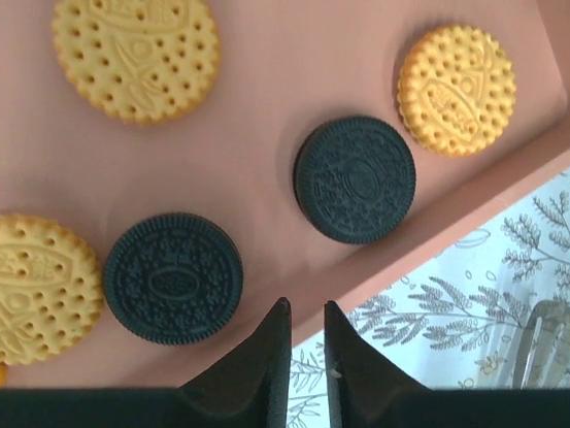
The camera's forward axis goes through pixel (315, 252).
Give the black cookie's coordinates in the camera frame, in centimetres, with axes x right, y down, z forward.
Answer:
(-5.0, 0.9, 15.6)
